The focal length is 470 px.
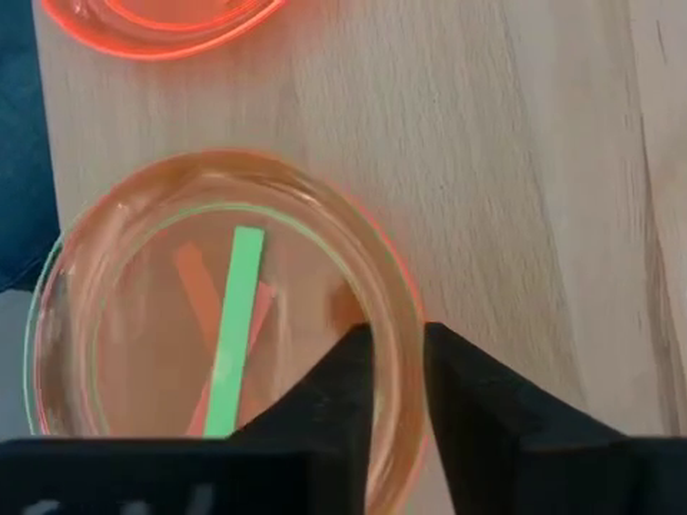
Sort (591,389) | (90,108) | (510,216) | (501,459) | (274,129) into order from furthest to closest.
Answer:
(591,389) > (90,108) > (274,129) > (510,216) > (501,459)

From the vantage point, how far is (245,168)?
0.556 feet

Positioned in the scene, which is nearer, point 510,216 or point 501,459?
point 501,459

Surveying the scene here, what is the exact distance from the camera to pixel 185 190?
0.177m

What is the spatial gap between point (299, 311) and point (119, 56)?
4.82 inches

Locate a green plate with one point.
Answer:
(32, 335)

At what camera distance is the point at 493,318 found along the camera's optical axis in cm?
14.6

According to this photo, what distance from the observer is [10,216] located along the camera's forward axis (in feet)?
1.479

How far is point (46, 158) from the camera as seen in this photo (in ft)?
1.418

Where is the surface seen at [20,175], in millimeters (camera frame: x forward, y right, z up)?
(437, -298, 76)

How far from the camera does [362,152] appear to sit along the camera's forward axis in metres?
0.159

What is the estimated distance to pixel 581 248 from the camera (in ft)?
0.896

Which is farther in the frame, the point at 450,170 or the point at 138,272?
the point at 138,272

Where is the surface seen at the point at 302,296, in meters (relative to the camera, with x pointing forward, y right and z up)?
(0.162, -0.014, -0.014)

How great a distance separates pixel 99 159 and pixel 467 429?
187mm

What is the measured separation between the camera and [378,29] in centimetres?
15.9

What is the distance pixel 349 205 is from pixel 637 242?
20.0 centimetres

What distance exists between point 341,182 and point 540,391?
4.20 inches
